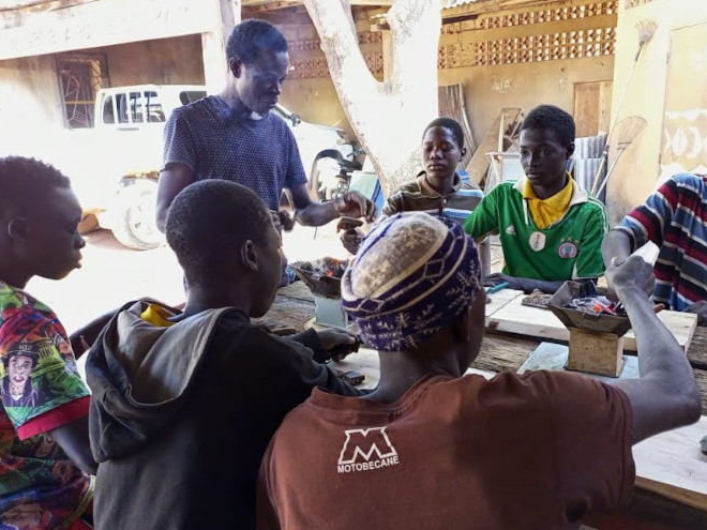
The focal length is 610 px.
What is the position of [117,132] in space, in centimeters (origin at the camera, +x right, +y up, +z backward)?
(-336, 189, -889)

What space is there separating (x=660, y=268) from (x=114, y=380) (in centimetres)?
217

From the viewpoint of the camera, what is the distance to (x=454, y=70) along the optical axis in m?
11.2

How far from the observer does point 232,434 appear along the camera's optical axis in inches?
45.6

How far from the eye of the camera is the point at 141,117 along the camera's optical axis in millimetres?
9150

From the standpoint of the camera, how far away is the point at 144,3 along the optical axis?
7727 mm

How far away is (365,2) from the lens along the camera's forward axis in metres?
9.34

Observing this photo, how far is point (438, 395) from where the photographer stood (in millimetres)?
942

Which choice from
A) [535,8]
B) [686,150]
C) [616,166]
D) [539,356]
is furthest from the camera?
[535,8]

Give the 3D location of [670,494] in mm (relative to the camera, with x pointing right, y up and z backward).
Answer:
(626, -453, -1191)

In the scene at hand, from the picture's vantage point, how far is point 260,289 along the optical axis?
1487mm

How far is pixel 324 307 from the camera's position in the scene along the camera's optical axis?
2.15 metres

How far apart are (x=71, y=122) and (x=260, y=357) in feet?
46.9

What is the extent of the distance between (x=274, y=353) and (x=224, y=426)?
0.16 metres

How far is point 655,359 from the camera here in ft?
3.75

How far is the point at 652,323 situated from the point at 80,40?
9.54 meters

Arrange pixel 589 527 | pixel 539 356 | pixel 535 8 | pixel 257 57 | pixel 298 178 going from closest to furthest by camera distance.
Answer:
pixel 589 527, pixel 539 356, pixel 257 57, pixel 298 178, pixel 535 8

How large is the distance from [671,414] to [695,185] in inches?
66.6

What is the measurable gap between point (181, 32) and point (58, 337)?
6.46 metres

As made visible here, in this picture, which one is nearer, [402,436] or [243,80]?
[402,436]

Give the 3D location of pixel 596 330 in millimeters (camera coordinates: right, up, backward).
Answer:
(630, -170, -1571)

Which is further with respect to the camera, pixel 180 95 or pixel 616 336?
pixel 180 95

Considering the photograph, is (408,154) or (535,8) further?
(535,8)
